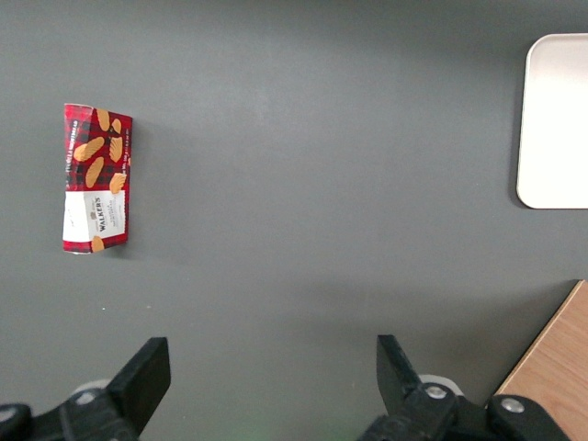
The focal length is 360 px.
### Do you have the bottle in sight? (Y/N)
N

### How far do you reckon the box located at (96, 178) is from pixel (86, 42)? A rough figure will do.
Approximately 23 centimeters.

